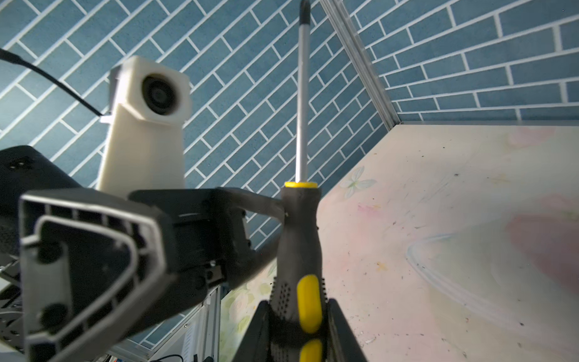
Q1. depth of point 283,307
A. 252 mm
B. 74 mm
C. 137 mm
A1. B. 74 mm

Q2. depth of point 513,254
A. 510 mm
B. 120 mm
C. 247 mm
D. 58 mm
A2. C. 247 mm

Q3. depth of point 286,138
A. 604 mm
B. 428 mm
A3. A. 604 mm

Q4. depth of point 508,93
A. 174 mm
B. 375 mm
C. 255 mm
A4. B. 375 mm

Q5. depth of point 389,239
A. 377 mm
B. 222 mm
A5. A. 377 mm

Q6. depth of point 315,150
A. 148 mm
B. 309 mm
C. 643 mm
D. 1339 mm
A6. C. 643 mm

